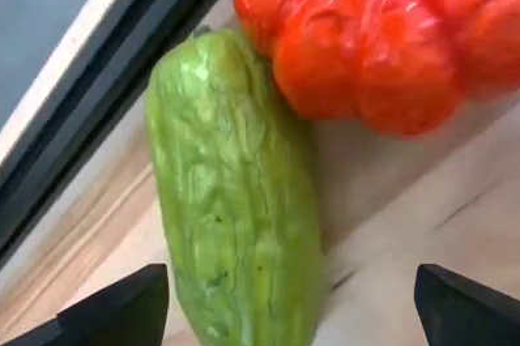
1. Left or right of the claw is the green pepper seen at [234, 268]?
left
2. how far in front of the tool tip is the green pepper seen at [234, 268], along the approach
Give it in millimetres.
7
